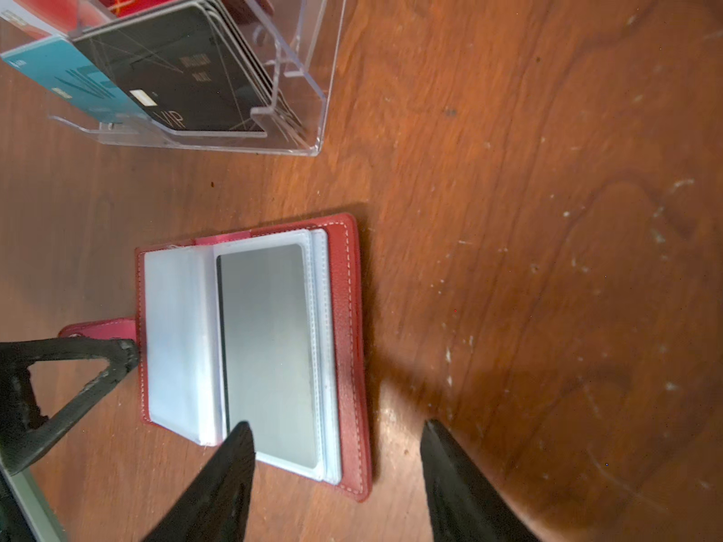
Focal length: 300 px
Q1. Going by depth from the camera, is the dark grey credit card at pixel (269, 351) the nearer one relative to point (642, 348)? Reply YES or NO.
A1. NO

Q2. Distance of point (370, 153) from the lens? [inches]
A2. 4.8 inches from the camera.

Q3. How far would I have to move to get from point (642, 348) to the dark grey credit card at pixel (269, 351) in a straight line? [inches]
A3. It's about 4.9 inches.

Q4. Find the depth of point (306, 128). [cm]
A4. I'd estimate 12.4 centimeters.

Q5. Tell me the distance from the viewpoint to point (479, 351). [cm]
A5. Estimated at 10.7 centimeters.

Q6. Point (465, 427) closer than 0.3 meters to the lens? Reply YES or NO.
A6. YES

